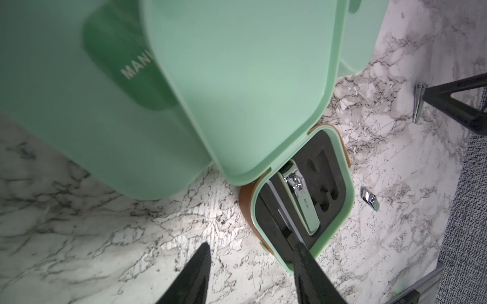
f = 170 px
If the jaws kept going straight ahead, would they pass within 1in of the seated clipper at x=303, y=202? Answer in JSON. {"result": false}
